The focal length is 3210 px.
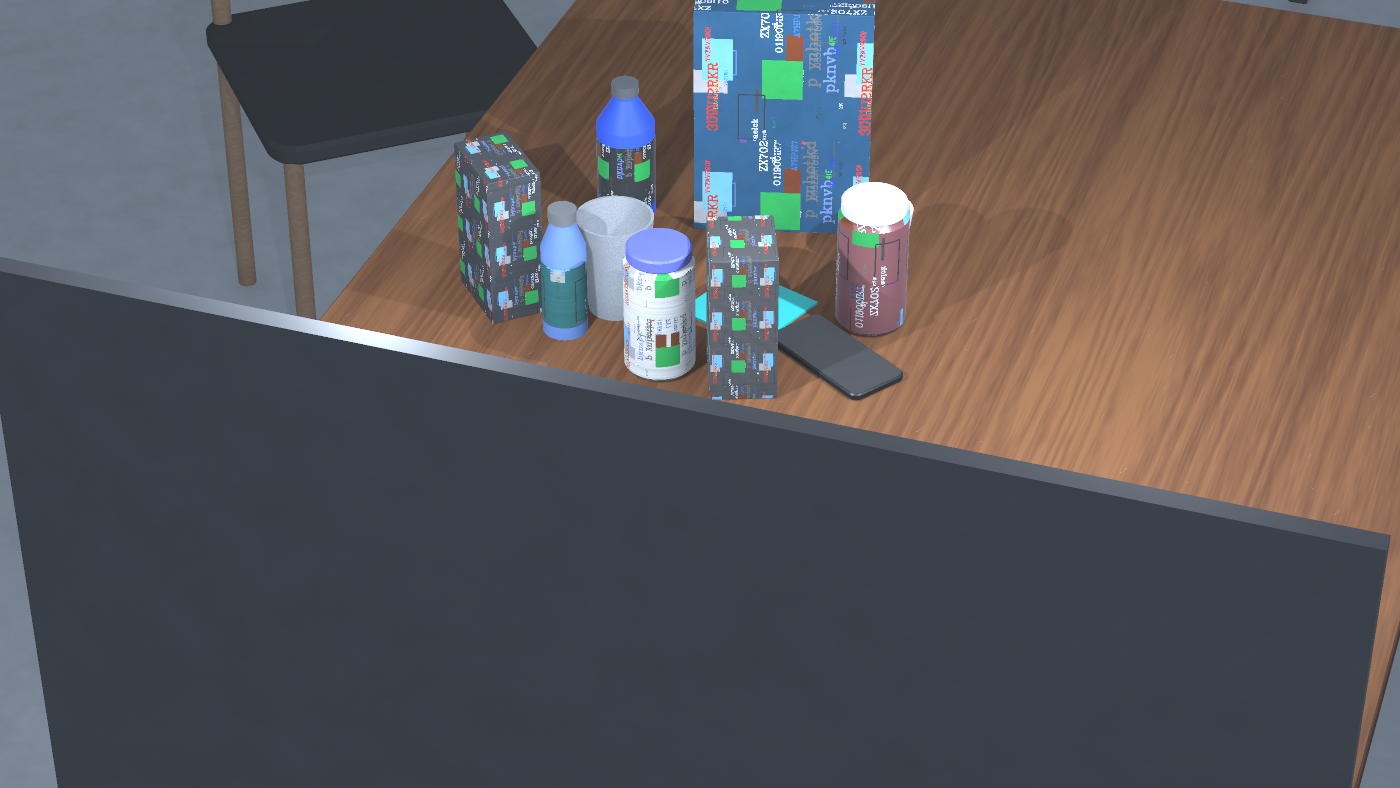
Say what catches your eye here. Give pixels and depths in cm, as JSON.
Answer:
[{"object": "box", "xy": [742, 307], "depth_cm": 323.1}, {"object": "bottle", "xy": [626, 145], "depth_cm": 351.6}]

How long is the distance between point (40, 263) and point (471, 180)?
1.886 metres

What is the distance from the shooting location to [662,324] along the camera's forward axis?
327.6 centimetres

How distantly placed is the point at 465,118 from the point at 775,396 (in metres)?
1.355

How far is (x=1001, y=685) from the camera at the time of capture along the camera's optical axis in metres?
2.595

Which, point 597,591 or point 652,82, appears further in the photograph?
point 652,82

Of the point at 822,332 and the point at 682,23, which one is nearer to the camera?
the point at 822,332

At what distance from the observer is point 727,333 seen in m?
3.248

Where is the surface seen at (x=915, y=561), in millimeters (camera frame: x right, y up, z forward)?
(171, -133, 2554)

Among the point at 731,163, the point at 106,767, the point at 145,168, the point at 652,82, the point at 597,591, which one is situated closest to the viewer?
the point at 597,591

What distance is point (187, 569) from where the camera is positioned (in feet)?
9.301

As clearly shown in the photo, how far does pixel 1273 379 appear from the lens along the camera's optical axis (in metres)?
3.325

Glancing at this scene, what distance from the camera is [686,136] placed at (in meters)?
3.730

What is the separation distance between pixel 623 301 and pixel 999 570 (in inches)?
33.96

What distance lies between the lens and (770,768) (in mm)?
2731

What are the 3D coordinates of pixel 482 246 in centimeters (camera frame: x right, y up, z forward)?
(-22.8, 15.5, 337.5)

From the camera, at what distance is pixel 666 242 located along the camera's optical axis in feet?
10.719

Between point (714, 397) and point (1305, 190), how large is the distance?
786 mm
